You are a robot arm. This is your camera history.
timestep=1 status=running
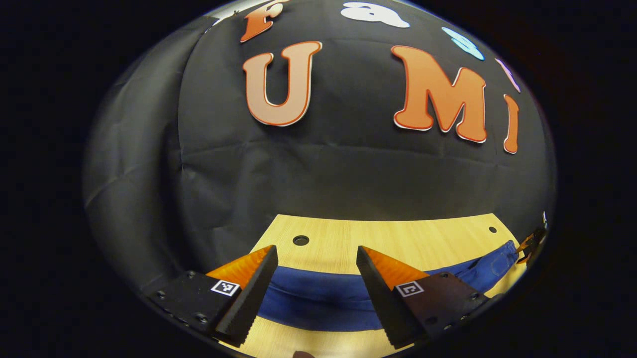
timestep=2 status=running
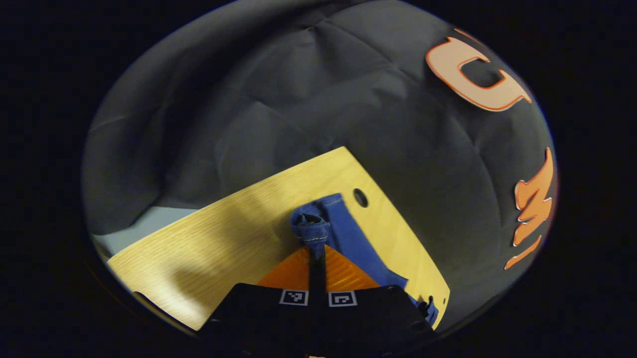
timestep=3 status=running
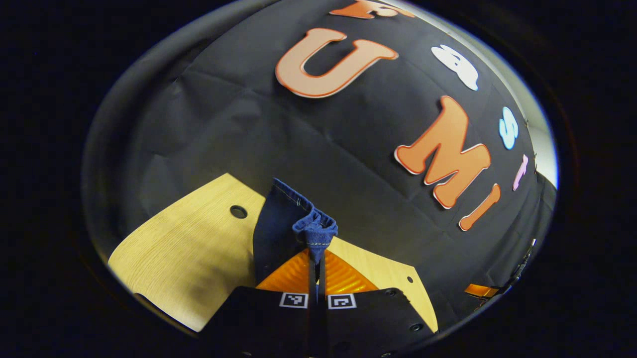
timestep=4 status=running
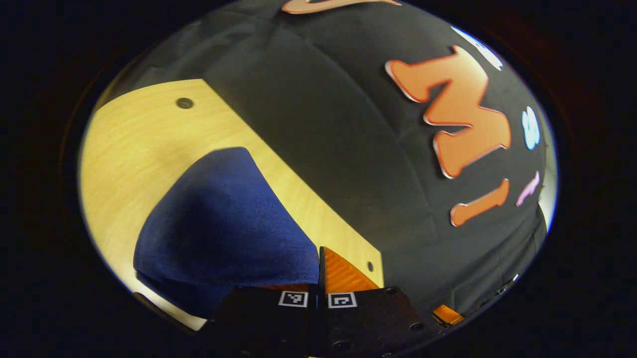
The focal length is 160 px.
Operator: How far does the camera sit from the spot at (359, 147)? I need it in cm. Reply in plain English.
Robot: It's 39.4 centimeters away.
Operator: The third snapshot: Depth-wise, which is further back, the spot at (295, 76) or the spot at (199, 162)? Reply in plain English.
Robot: The spot at (199, 162), by depth.
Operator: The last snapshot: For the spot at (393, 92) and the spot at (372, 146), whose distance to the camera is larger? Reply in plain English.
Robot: The spot at (372, 146) is further away.
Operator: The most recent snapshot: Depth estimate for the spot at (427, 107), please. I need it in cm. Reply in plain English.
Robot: Roughly 25.9 centimeters from the viewpoint.
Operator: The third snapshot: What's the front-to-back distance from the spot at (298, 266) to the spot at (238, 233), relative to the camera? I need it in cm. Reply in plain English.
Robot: My estimate is 26.8 centimeters.
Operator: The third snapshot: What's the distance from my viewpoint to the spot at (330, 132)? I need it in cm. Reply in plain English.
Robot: Around 39.7 centimeters.
